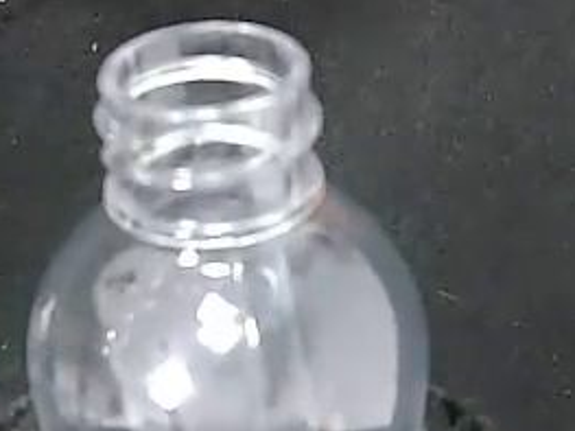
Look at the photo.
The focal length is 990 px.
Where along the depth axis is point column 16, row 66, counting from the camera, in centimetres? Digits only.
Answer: 20.0
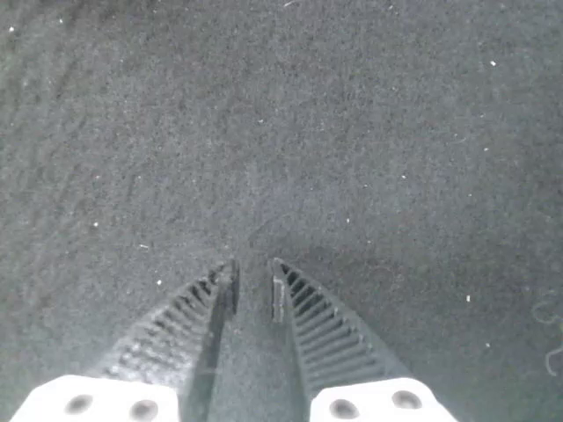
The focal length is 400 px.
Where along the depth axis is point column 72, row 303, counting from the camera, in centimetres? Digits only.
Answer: 15.3
